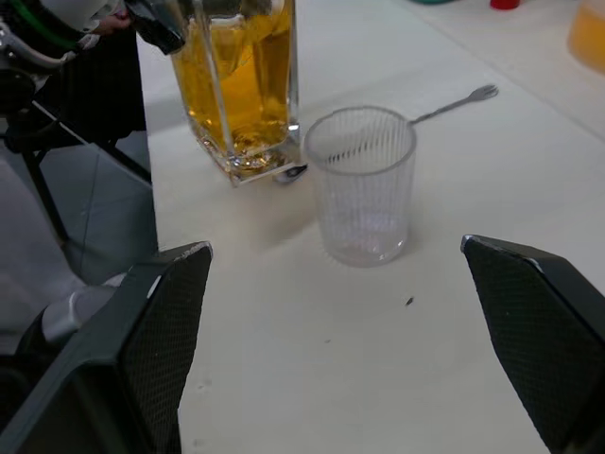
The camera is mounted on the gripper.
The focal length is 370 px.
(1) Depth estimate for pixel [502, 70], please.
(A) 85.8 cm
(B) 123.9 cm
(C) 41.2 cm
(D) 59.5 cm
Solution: C
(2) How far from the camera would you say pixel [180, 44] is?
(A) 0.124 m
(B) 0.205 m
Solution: B
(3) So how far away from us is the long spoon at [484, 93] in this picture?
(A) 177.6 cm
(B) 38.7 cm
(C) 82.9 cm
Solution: B
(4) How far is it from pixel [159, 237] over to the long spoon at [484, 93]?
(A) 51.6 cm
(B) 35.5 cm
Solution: B
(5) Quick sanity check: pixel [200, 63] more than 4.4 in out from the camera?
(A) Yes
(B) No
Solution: A
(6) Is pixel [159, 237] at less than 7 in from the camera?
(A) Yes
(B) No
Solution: B
